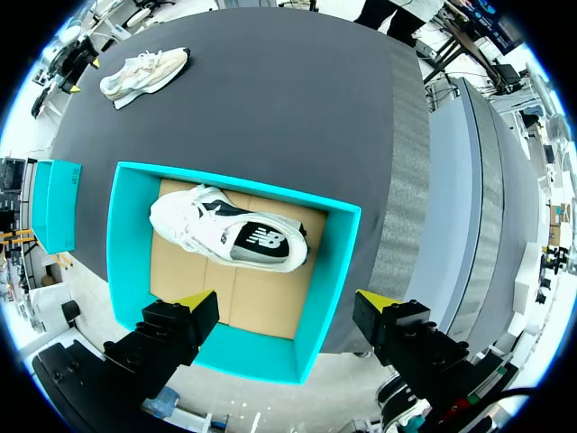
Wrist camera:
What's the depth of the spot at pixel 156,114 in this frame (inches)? 13.2 in
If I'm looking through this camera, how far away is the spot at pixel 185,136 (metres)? 0.341 m
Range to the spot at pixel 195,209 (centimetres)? 26.8 cm
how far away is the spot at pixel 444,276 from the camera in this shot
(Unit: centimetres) 50.6 cm
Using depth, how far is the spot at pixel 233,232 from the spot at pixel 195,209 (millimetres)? 84 mm
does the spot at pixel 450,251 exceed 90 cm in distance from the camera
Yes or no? no
